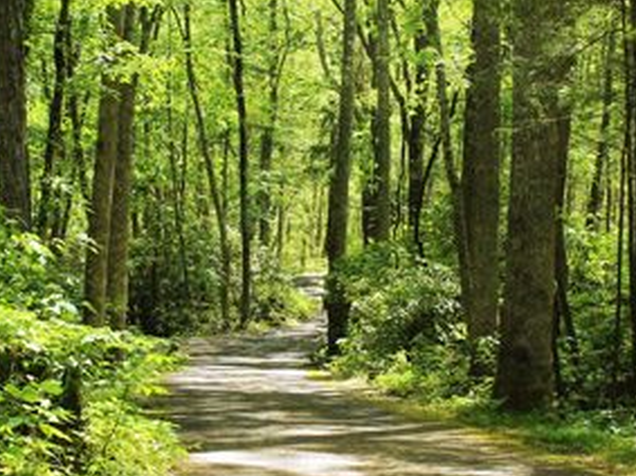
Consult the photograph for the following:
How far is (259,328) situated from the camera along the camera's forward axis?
38.2 meters

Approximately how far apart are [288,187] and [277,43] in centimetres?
870

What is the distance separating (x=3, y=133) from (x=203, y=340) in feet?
83.3

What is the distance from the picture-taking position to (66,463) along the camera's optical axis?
734cm

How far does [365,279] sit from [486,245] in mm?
7258

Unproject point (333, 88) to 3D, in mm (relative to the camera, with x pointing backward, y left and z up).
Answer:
(-36200, -530, 5079)

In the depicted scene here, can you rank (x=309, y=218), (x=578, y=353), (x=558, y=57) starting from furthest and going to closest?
(x=309, y=218) → (x=578, y=353) → (x=558, y=57)

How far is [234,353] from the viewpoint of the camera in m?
28.8

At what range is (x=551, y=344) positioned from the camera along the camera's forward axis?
1454 centimetres

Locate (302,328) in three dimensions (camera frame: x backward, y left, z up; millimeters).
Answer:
(-39337, 588, -3379)

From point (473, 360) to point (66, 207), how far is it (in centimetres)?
936

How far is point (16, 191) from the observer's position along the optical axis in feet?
28.3

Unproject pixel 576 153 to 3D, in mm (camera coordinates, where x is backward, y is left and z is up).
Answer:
(-30558, -7386, 2406)

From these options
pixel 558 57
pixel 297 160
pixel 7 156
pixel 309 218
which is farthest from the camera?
pixel 309 218

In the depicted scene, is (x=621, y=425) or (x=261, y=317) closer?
(x=621, y=425)

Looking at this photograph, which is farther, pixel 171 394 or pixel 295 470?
pixel 171 394

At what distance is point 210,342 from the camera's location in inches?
1292

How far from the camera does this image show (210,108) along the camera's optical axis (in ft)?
127

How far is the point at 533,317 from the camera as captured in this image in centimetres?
1425

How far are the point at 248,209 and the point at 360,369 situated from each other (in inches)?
658

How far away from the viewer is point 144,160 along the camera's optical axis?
3377 cm

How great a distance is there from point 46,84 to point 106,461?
1595 centimetres

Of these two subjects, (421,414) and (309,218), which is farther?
(309,218)
